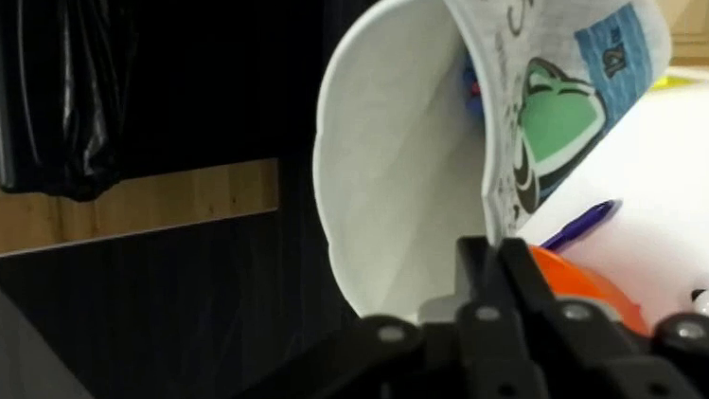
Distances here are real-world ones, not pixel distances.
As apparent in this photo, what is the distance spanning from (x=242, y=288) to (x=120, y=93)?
88.6 cm

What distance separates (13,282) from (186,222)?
9.932 feet

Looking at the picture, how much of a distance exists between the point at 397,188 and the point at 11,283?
15.764 feet

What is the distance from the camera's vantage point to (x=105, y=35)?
144.9 cm

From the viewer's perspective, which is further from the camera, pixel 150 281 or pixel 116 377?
pixel 116 377

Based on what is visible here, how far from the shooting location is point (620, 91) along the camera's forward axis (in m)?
0.188

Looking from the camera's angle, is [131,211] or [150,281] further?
[150,281]

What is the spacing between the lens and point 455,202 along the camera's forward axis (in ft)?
0.647

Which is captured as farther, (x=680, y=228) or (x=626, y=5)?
(x=680, y=228)

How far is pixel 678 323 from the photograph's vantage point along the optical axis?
122 mm

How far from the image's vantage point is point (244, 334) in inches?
87.53

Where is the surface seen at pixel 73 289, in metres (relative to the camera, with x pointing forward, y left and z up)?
(3.531, 1.412, -0.452)

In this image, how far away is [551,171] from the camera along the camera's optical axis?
0.181 meters

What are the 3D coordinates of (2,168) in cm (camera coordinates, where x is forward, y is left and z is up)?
(140.0, 70.1, 6.3)

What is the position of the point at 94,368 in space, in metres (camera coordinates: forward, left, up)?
(3.432, 1.270, -0.823)

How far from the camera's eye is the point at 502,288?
0.460 feet

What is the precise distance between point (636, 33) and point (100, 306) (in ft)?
10.957

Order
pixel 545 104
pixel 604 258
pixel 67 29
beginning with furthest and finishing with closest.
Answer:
pixel 67 29 > pixel 604 258 > pixel 545 104

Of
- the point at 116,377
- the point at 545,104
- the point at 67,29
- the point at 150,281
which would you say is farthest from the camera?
the point at 116,377

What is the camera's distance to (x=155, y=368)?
283.5cm

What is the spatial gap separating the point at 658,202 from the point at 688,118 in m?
0.056

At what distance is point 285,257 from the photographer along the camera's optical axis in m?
1.977

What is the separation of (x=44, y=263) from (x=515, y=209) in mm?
4087
